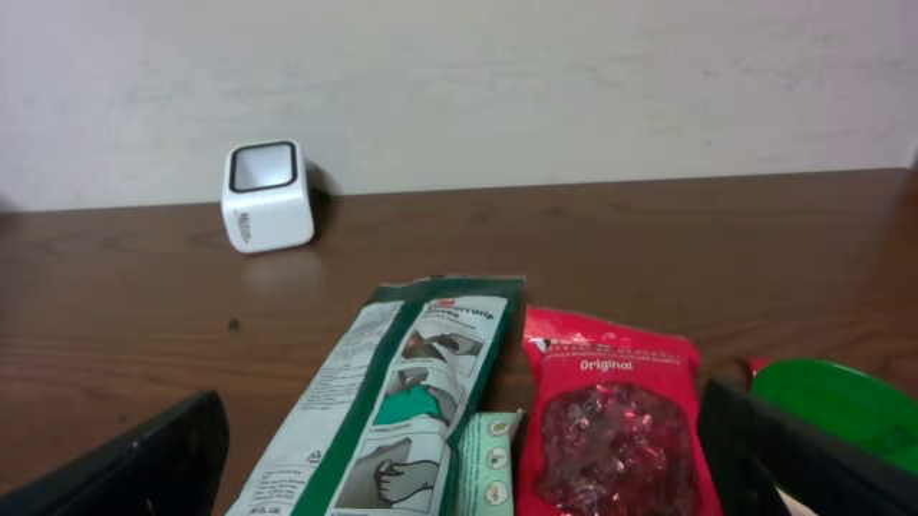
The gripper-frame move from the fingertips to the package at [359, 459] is 2.0 in left, 4.9 in down and 4.0 in forward.
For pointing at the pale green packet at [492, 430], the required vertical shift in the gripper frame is down.
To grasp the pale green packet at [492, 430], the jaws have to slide right.
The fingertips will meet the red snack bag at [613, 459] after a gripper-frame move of 3.2 in right, 4.8 in down and 3.9 in forward.
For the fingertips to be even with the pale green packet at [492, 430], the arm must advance 4.7 in.
